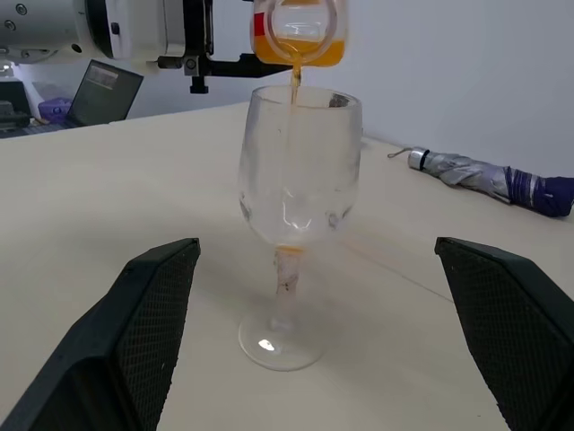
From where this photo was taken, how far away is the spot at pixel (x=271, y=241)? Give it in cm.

approximately 20.4 cm

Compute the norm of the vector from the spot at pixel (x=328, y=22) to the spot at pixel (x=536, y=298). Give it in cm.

approximately 17.5 cm

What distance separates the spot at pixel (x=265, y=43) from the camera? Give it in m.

approximately 0.197 m

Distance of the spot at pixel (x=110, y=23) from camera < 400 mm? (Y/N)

Y

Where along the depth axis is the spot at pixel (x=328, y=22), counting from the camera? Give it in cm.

approximately 19.1 cm

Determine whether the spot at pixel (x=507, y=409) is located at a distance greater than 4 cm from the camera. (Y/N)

Y

